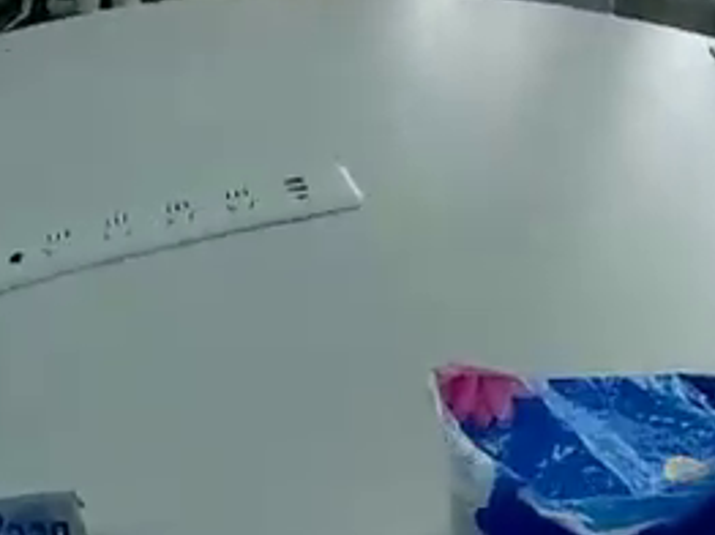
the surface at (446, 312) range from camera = 31.7 centimetres
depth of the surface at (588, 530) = 13.2 centimetres
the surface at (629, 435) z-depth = 16.2 centimetres
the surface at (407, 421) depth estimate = 25.9 centimetres
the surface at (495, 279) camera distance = 34.4 centimetres
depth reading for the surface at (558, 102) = 58.7 centimetres
